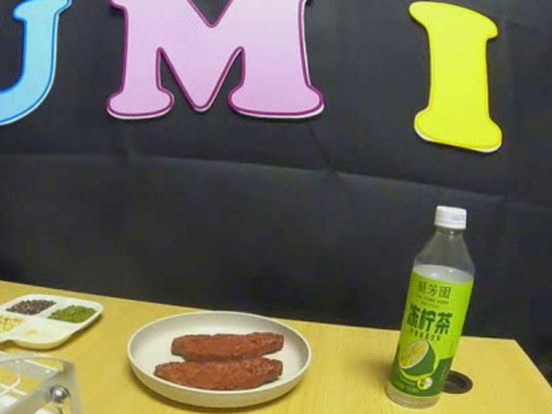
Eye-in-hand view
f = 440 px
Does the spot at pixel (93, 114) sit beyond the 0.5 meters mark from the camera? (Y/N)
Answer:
Y
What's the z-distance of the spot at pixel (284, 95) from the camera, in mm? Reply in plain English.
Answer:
The spot at pixel (284, 95) sits 665 millimeters from the camera.
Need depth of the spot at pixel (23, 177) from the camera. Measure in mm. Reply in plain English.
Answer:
The spot at pixel (23, 177) is at a depth of 689 millimeters.
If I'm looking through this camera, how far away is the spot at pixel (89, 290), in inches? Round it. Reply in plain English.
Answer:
From where the picture was taken, the spot at pixel (89, 290) is about 28 inches away.
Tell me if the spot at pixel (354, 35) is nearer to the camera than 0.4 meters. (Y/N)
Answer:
N
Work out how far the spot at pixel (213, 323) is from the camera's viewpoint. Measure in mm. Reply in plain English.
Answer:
The spot at pixel (213, 323) sits 528 millimeters from the camera.
